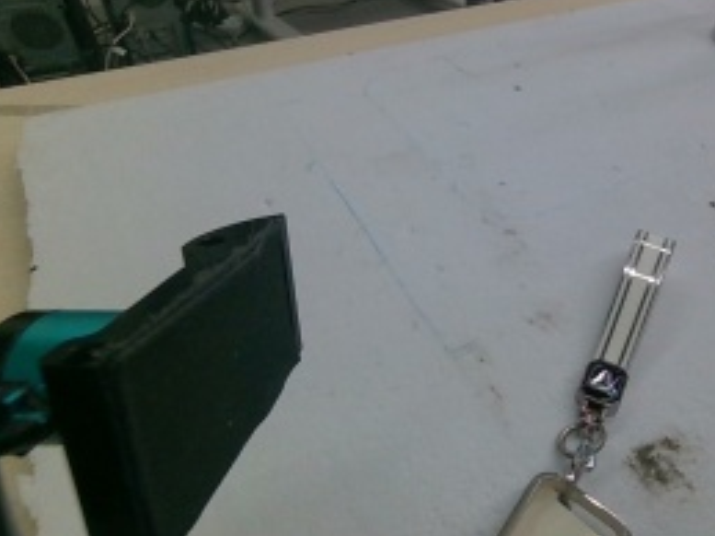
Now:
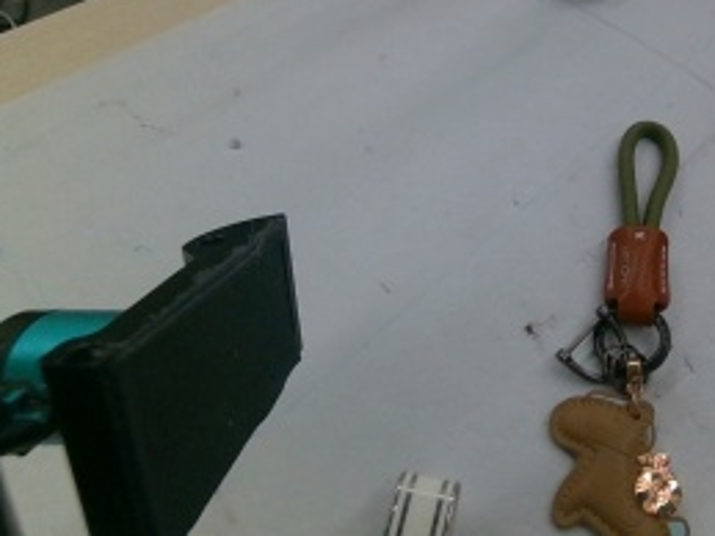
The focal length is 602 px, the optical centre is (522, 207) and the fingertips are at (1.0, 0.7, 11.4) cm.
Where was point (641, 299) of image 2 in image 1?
out of view
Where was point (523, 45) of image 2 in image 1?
[707, 72]
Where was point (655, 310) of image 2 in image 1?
out of view
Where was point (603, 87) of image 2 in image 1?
out of view
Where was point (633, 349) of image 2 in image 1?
out of view
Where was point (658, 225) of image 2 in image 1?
out of view
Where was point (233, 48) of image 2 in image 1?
[512, 45]
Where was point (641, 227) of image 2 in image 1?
out of view
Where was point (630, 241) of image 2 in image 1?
out of view
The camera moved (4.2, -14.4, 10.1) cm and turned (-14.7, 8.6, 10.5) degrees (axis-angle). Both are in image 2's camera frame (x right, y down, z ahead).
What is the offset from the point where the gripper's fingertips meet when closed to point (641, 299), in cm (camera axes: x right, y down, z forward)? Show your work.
In image 1: out of view, so can't triangulate
Depth by eye ≈ 21.9 cm
Right of the camera = (x − centre x) × depth ÷ focal length = (641 − 522) × 21.9 ÷ 602 = 4.3 cm
Down from the camera = (y − centre y) × depth ÷ focal length = (299 − 207) × 21.9 ÷ 602 = 3.3 cm
From the fingertips = (right, down, depth) − fingertips = (4.3, 3.3, 21.9) − (1.0, 0.7, 11.4) = (3.3, 2.6, 10.5) cm
Between the fingers? no
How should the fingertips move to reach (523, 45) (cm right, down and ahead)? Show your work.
In image 1: (707, 72)
Lens distortion: small
With the camera's turn undone = (707, 72) rotated by (14.7, -8.6, -10.5) degrees = (582, -123)
Disparity in y = -123 − 45 = -168 px
Pixels from centre = -123 − 207 = -330 px
Depth = (focal length × move down − pixels from centre × move ahead) ÷ disparity = (602 × (-14.4) − (-330) × 10.1) ÷ (-168) = (-8668.8 − (-3333)) ÷ (-168) = -5335.8 ÷ (-168) = 31.8 cm
Right of the camera = (x − centre x) × depth ÷ focal length = (523 − 522) × 31.8 ÷ 602 = 0.1 cm
Down from the camera = (y − centre y) × depth ÷ focal length = (45 − 207) × 31.8 ÷ 602 = -8.6 cm
From the fingertips = (right, down, depth) − fingertips = (0.1, -8.6, 31.8) − (1.0, 0.7, 11.4) = (-0.9, -9.3, 20.4) cm
Between the fingers? no
